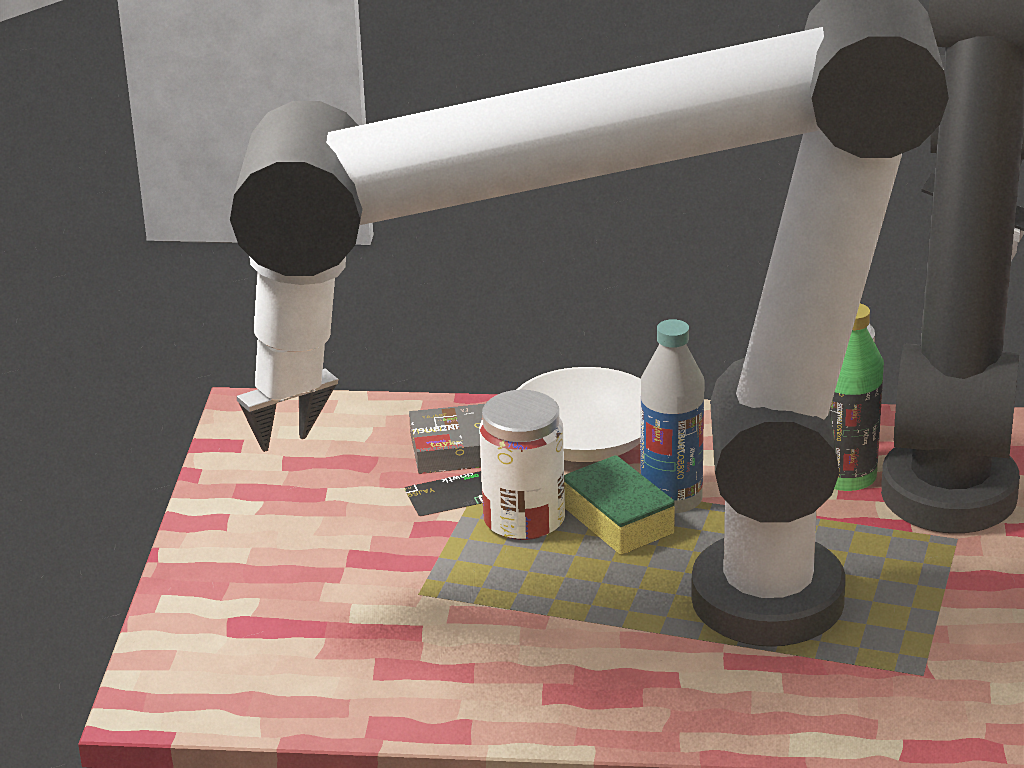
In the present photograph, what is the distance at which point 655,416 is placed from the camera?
2296 mm

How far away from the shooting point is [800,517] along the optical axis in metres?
2.10

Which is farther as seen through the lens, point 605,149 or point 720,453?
point 720,453

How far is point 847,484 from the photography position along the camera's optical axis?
7.772ft

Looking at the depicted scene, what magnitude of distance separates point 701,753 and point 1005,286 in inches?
21.35

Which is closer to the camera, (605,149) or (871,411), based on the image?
(605,149)

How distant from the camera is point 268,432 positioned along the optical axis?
2.12 meters

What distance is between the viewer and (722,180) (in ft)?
15.47

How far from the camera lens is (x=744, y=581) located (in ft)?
7.12

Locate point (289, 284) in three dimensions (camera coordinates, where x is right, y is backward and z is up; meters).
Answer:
(-0.186, -2.026, 0.083)

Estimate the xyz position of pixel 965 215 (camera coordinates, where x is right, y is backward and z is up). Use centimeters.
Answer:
(41.6, -221.8, 15.4)

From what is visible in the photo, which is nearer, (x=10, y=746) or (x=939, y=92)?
(x=939, y=92)

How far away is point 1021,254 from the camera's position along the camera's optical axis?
442.7 centimetres

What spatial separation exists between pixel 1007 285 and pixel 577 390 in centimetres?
47.7

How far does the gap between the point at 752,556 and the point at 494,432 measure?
27.7 centimetres

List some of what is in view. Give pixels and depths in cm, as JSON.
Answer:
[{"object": "bowl", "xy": [594, 410], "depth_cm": 249.7}, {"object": "jar", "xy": [522, 464], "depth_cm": 226.4}]

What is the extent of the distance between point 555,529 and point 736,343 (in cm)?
189.9

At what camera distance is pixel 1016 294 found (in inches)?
169.40
